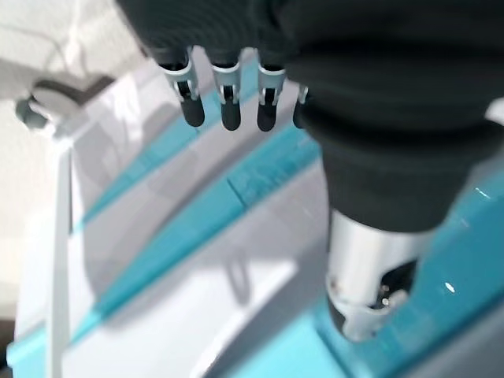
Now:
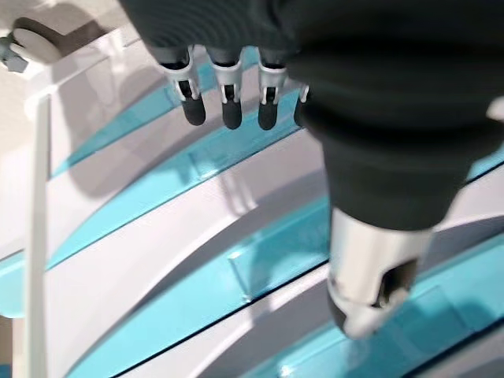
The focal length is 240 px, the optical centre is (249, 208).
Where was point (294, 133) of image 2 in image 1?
hidden
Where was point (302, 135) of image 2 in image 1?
hidden
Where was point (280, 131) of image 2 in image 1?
hidden
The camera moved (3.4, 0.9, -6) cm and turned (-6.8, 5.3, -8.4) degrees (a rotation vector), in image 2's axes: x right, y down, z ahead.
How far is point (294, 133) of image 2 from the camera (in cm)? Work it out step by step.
In image 1: hidden, so can't triangulate
Depth by eye ≈ 25.7 cm
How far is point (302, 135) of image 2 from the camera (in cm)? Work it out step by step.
In image 1: hidden, so can't triangulate
Depth by eye ≈ 25.4 cm
